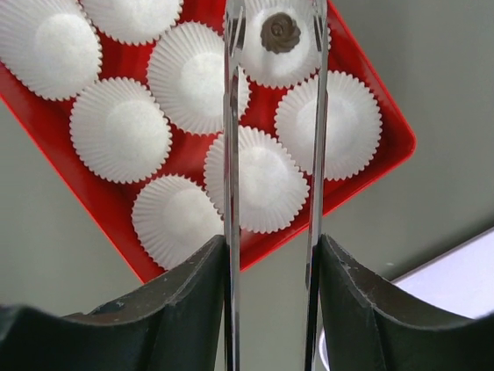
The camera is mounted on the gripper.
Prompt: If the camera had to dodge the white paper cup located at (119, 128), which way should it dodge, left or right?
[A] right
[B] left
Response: A

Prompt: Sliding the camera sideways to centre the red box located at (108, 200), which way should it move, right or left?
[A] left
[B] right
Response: A

